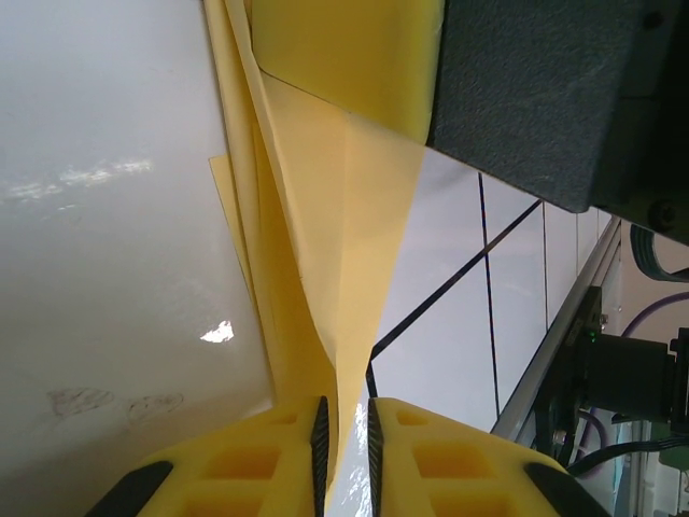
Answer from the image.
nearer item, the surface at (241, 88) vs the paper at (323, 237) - The surface at (241, 88)
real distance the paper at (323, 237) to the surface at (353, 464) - 2.9 in
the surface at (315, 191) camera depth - 4.3 in
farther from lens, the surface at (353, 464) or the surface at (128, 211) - The surface at (353, 464)
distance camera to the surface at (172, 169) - 3.2 in
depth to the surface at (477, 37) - 2.5 in
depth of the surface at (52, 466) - 2.7 in
